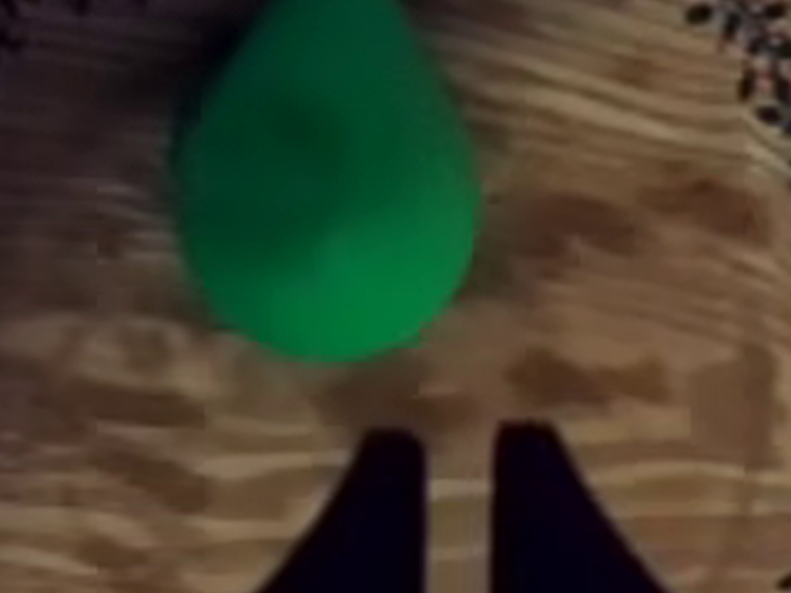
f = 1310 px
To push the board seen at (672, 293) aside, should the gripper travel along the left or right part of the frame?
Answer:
right
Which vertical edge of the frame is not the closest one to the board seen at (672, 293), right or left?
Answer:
left
